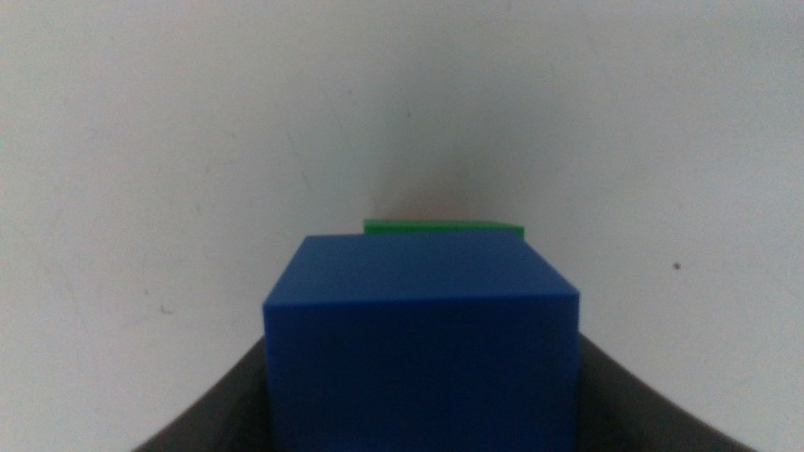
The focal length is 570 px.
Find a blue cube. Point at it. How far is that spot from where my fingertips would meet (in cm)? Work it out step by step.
Where the fingertips would meet: pixel (425, 365), depth ≈ 11.9 cm
Blue cube: pixel (421, 339), depth ≈ 9.9 cm
Forward = object depth − fingertip depth = 9.9 − 11.9 = -2.0 cm
Right of the fingertips ≈ -0.1 cm
Down from the fingertips ≈ -0.9 cm
Distance = √(forward² + right² + down²) = √((-2.0)² + (-0.1)² + (-0.9)²) = 2.2 cm
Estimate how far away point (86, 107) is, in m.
0.263
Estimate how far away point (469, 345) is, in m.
0.100
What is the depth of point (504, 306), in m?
0.102
